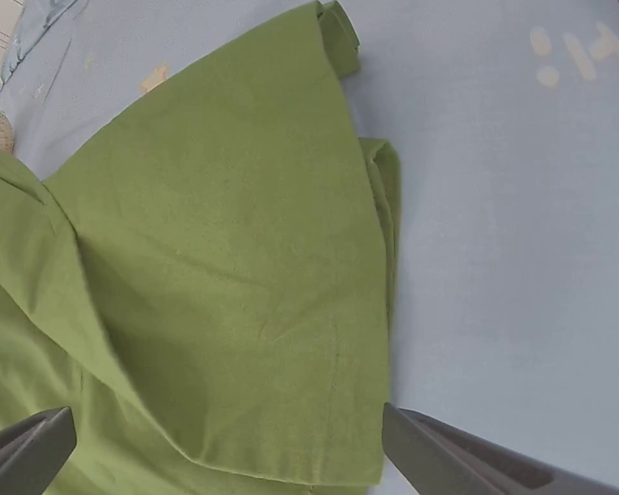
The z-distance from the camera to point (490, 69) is 5.5 inches.
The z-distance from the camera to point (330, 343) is 5.2 inches.
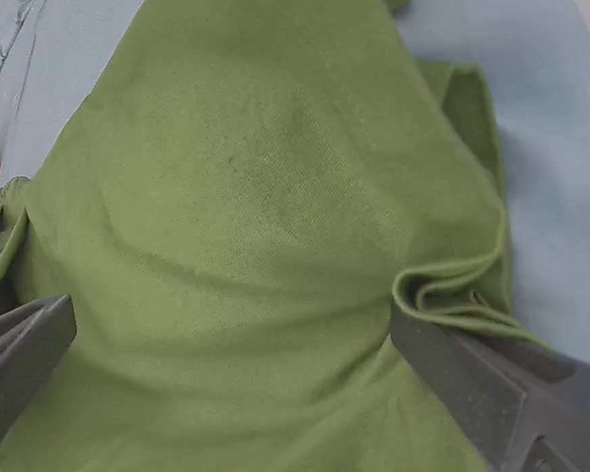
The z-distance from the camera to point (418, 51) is 3.4 inches.
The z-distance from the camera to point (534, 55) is 2.7 inches.
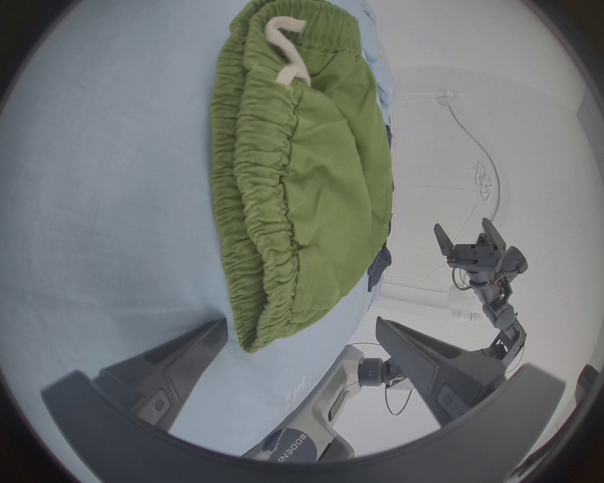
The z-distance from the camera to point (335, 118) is 3.5 inches.
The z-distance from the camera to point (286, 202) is 3.5 inches.
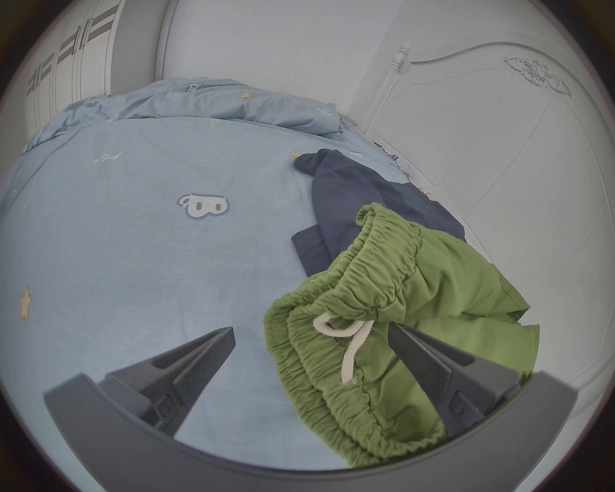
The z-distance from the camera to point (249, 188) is 7.2 inches.
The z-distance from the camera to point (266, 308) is 4.5 inches.
